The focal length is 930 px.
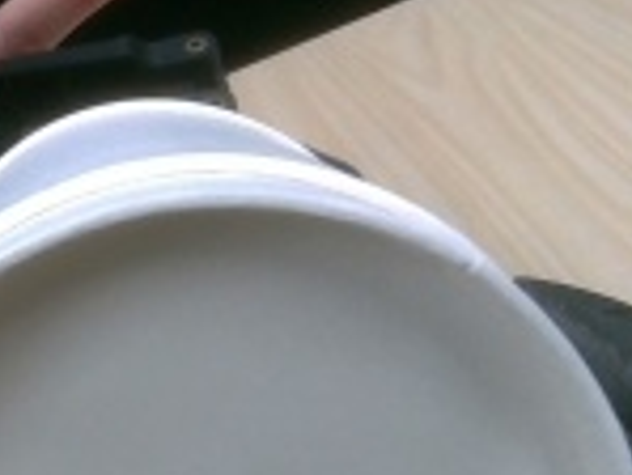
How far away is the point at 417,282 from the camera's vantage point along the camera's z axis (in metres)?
0.07

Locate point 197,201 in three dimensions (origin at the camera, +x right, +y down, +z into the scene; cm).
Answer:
(-0.8, -0.3, 6.5)

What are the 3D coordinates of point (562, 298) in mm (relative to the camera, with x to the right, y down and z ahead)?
(23, 6, 99)

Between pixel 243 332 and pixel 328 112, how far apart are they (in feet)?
1.20

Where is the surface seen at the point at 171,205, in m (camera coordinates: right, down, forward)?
(-0.010, -0.002, 0.065)

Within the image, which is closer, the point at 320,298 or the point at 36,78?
the point at 320,298

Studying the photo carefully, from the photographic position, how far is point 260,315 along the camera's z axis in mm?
72

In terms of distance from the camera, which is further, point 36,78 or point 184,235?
point 36,78

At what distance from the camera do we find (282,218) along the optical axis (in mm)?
68

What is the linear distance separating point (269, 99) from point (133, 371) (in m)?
0.39

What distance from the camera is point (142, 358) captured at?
0.227ft

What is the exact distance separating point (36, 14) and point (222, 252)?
8.06 inches

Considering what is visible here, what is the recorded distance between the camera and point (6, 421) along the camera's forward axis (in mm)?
66

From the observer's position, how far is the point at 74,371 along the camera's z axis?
0.07m

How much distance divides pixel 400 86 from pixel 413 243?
36.7 cm

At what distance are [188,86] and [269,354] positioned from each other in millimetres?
144

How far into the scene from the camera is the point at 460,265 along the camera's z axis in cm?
7.4

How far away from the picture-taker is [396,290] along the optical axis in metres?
0.07

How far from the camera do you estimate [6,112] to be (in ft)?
0.66

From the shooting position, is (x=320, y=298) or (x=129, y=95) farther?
(x=129, y=95)

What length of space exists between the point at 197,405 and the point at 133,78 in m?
0.14
